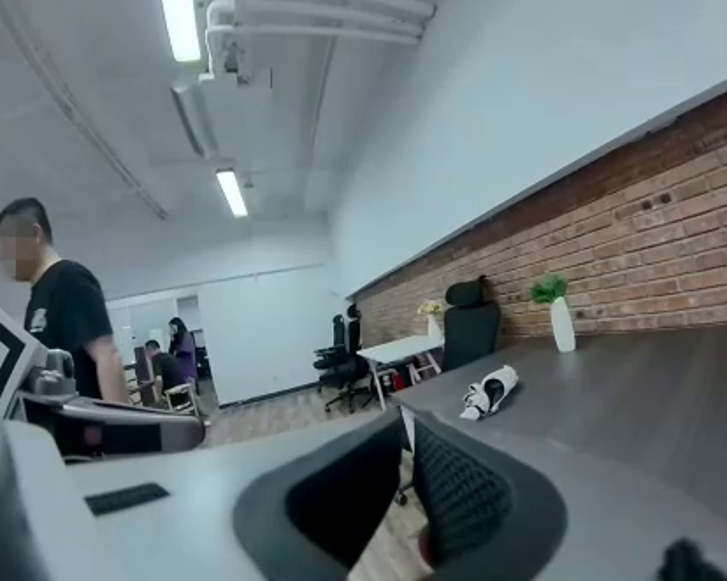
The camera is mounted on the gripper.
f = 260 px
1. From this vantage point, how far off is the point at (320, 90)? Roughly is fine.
Approx. 2.1 m
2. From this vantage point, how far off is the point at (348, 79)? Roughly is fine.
Approx. 2.1 m
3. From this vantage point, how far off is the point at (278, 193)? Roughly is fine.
Approx. 4.0 m
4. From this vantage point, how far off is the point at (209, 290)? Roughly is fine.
Approx. 4.3 m
